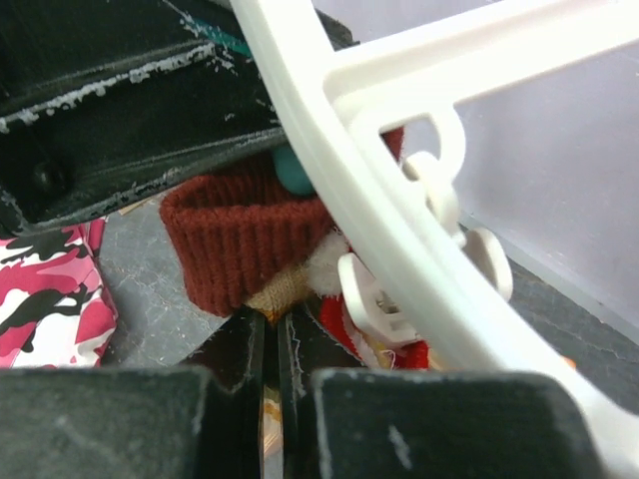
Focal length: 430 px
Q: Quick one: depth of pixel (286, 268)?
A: 10.7 cm
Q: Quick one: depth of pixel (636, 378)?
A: 46.0 cm
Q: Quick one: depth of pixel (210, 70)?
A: 8.2 cm
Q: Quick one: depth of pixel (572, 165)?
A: 44.5 cm
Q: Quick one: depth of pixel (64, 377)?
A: 3.2 cm
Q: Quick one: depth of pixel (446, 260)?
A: 5.9 cm
